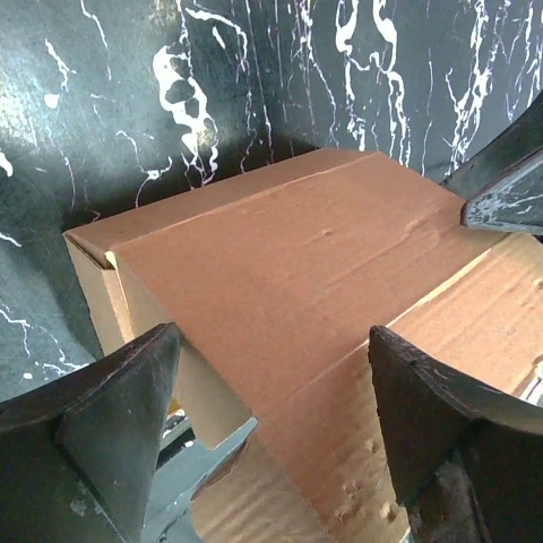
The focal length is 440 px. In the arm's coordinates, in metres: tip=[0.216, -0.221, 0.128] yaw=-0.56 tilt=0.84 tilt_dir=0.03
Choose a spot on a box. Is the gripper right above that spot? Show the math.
Box: pixel (276, 263)
Going straight down, the gripper lands at: (260, 326)
Gap right in the image ≈ 0.029 m
Gap up in the image ≈ 0.009 m
Image right, in the arm's axes = (cos(yaw), sin(yaw)) = (cos(-0.56), sin(-0.56)) = (0.847, -0.531)
Image up, in the arm's axes = (-sin(yaw), cos(yaw)) = (0.531, 0.847)
Move = gap right × image right + gap up × image up = 0.029 × (0.847, -0.531) + 0.009 × (0.531, 0.847) = (0.029, -0.008) m
Goal = tip + move = (0.216, -0.221) + (0.029, -0.008) = (0.245, -0.229) m
Distance to move = √(0.029² + (-0.008)²) = 0.030 m
Lined up (within 0.02 m)? 0.030 ≥ 0.02, so no
